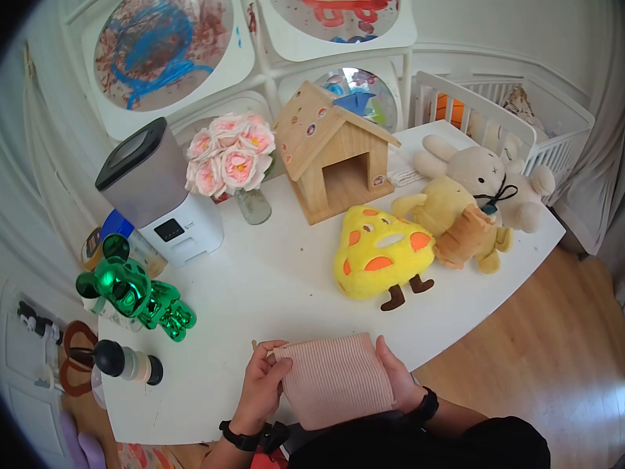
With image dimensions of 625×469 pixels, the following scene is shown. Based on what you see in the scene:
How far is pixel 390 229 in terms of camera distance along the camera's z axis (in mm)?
405

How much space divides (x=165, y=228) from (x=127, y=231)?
0.11 m

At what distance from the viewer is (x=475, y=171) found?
1.426 feet

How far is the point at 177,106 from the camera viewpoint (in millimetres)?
455

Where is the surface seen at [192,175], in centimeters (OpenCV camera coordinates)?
(-24.0, -11.4, 42.4)

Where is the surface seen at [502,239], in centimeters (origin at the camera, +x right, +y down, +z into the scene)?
(37.7, 1.3, 37.3)

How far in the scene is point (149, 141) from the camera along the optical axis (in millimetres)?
348

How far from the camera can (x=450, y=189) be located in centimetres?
39.2

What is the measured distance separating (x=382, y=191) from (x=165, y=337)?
2.094ft

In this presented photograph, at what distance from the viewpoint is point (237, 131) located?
0.40m

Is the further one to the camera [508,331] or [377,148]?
[508,331]

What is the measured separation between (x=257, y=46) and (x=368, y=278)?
609 millimetres

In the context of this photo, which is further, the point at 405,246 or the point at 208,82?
the point at 208,82

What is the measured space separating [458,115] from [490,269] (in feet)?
2.19

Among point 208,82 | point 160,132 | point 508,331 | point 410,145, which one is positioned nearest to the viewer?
point 160,132

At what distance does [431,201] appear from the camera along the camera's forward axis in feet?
1.30

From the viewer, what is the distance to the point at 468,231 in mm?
339

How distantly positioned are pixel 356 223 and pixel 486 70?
136.6cm

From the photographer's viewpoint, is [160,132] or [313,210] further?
[313,210]

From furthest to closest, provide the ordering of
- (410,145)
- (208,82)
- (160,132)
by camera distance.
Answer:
(410,145)
(208,82)
(160,132)

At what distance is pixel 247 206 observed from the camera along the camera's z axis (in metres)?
0.55

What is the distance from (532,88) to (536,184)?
4.315 feet

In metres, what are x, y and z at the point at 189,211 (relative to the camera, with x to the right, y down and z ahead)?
(-0.278, -0.051, 0.492)
